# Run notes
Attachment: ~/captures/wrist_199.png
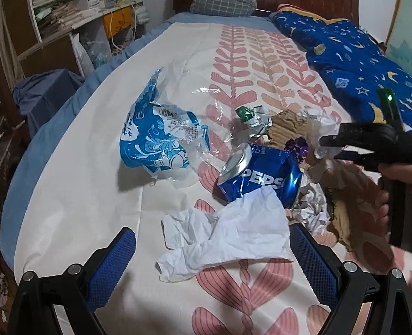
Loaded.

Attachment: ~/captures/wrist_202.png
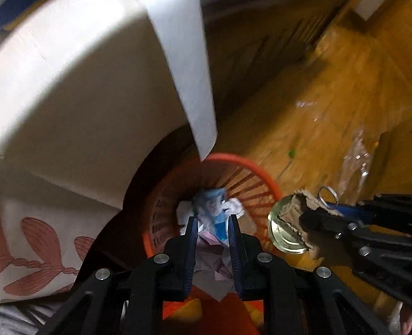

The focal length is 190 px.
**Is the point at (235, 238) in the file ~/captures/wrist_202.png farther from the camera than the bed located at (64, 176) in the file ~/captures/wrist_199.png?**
no

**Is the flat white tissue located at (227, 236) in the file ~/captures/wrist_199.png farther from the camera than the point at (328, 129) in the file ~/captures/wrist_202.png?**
no

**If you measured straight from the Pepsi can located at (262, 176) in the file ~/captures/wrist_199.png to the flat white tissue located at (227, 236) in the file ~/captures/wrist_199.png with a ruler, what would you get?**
9.3 cm

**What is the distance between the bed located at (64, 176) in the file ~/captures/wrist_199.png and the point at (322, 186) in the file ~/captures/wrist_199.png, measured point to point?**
41.1 cm

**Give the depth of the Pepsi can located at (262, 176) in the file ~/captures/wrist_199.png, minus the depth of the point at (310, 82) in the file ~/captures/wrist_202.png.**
-48.2 cm

